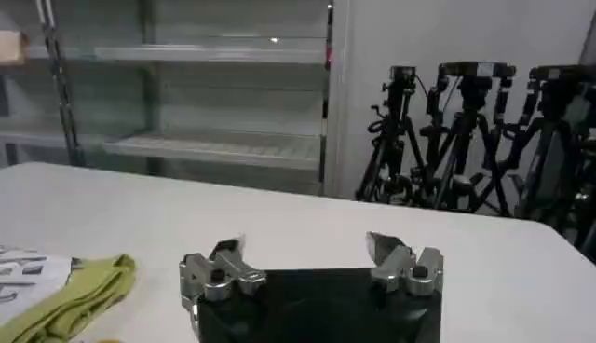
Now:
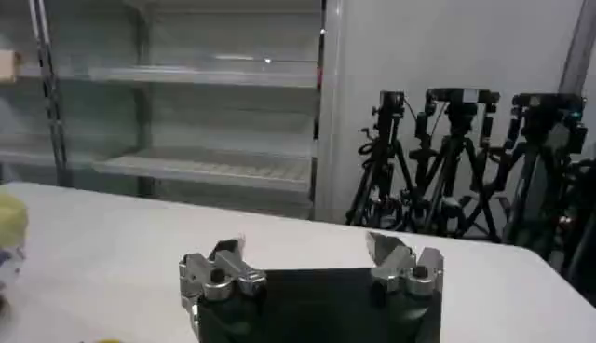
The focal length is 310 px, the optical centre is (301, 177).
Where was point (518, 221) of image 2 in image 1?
[531, 199]
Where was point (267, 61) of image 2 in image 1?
[274, 40]
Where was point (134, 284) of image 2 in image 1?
[148, 258]
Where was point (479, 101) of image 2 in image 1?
[493, 75]
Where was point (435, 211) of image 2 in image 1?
[445, 189]
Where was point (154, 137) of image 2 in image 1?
[162, 118]
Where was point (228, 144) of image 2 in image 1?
[236, 124]
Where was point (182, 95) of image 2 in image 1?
[189, 75]
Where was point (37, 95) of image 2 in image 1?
[45, 76]
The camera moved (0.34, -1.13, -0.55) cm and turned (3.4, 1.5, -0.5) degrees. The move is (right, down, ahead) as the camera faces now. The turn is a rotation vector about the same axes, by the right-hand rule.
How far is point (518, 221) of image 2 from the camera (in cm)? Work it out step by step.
In image 1: (531, 199)
Lens distortion: small
With the camera's turn undone = (531, 199) rotated by (-3.4, -1.5, 0.5) degrees = (520, 219)
Disparity in x = 520 − 518 = 2 px, too small to triangulate
Estimated depth ≈ 106.6 cm
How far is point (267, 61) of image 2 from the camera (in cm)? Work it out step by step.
In image 1: (274, 40)
Lens distortion: small
With the camera's turn undone = (274, 40) rotated by (-3.4, -1.5, 0.5) degrees = (268, 61)
Disparity in x = 268 − 267 = 1 px, too small to triangulate
Estimated depth ≈ 142.4 cm
